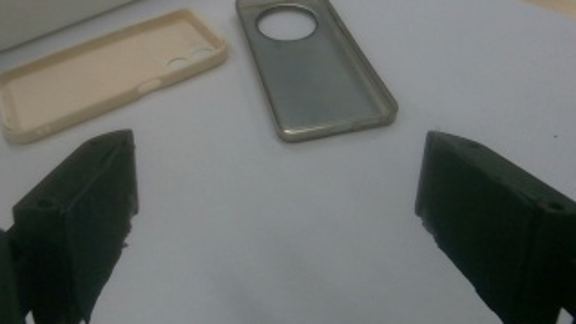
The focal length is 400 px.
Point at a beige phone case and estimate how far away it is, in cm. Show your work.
Location: (60, 89)
Endpoints: (0, 113), (210, 29)
Apparent span = √((210 - 0)² + (113 - 29)²) = 226 px
Actual span ≈ 16.7 cm
Distance from the camera = focal length × actual span / apparent span = 400 × 16.7 / 226 = 29.6 cm
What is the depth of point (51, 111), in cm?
27.6
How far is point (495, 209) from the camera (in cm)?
7.4
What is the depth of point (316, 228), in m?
0.20
